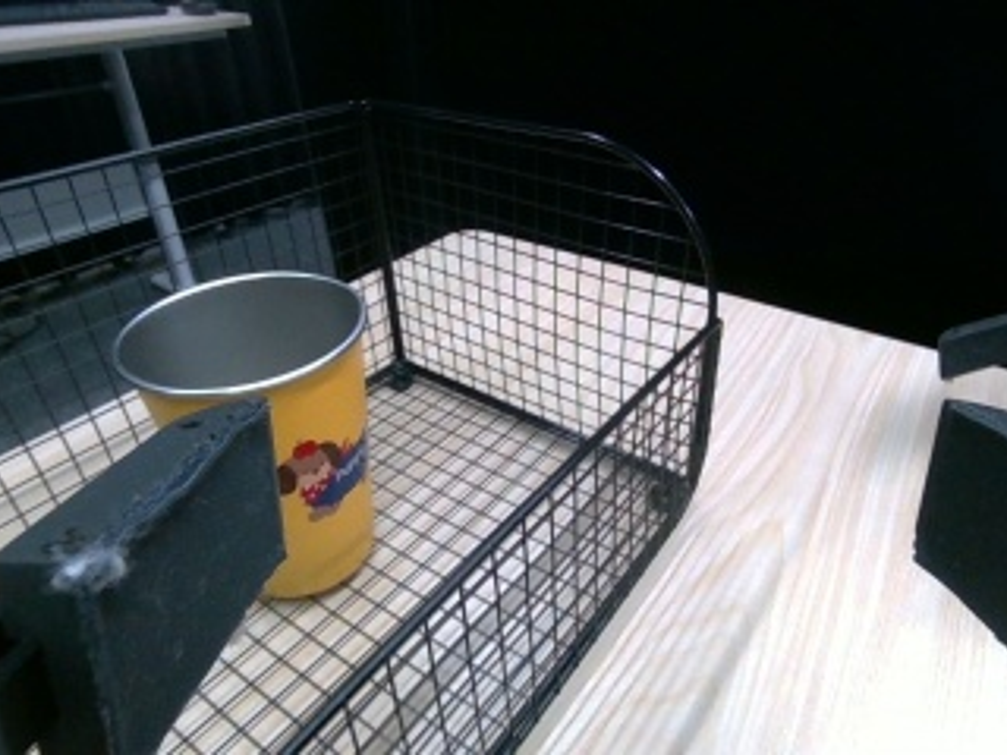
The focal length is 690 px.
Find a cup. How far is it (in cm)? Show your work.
Location: (247, 338)
Edges: (206, 284), (373, 535)
Size in pixels = sqrt((373 - 206)^2 + (535 - 284)^2) = 301 px
True size: about 12.3 cm
Depth = focal length * true size / size in pixels = 690 * 12.3 / 301 = 28.2 cm
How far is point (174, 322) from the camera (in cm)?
25.8
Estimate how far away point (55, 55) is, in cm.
129.6
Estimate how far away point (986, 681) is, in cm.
25.7
